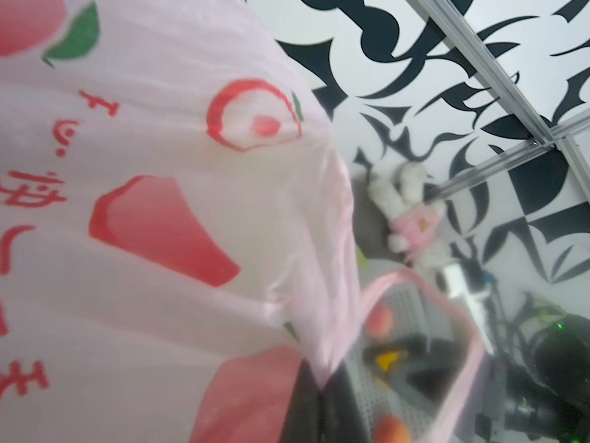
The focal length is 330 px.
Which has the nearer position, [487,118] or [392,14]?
[392,14]

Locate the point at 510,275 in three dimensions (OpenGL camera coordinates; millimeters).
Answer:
(544, -124, -811)

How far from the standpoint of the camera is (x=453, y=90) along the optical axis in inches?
25.72

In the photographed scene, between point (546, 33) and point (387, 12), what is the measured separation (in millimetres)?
297

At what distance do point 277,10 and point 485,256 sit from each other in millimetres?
763

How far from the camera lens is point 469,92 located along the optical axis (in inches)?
25.88

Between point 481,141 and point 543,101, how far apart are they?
153mm

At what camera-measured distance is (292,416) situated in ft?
0.212

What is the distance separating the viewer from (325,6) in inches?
19.55

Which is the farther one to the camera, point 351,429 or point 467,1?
point 467,1

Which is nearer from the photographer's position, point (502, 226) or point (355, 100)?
point (355, 100)

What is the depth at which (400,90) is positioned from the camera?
0.651m

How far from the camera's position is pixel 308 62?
58.7 cm

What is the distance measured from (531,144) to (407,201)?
0.334 metres

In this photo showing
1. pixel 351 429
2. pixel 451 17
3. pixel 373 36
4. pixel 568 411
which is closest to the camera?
pixel 351 429

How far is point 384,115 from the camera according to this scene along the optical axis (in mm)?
712

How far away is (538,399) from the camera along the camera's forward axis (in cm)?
30.5

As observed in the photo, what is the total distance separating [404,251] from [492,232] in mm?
242

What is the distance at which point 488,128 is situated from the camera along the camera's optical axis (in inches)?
29.59

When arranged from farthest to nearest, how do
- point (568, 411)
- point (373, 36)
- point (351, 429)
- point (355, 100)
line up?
point (355, 100)
point (373, 36)
point (568, 411)
point (351, 429)

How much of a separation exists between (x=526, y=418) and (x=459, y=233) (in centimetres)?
69.4

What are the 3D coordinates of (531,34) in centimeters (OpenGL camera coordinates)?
(42.2, 31.1, -53.7)

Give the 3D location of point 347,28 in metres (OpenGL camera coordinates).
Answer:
(0.091, 0.306, -0.531)
